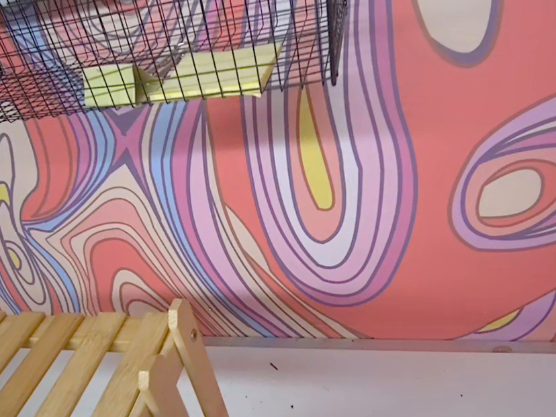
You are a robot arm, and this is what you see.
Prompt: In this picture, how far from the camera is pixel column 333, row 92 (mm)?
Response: 489 millimetres

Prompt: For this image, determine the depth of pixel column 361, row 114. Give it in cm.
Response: 49.5 centimetres

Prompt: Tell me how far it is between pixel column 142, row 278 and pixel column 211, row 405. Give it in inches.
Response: 16.0 inches

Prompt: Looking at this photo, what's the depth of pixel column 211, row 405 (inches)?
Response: 10.8 inches

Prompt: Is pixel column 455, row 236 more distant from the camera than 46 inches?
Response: no

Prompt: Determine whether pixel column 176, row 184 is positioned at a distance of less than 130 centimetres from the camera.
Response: yes

